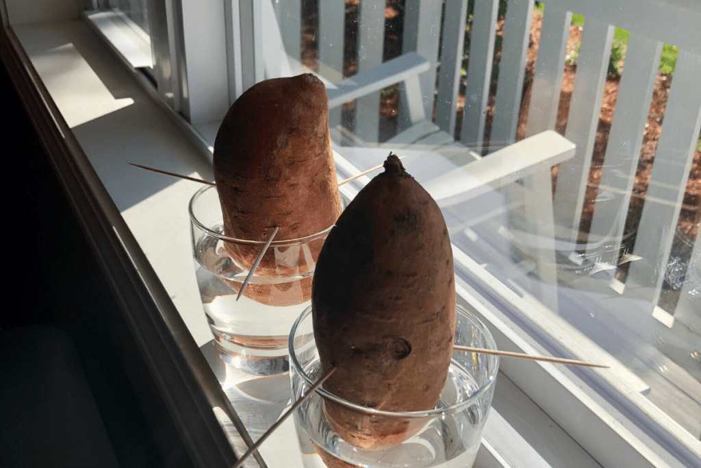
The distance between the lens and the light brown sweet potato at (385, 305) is 0.370m.
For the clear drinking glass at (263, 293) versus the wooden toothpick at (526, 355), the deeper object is the clear drinking glass.
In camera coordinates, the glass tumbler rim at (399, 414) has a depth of 0.379m.
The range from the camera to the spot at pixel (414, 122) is 0.655m.
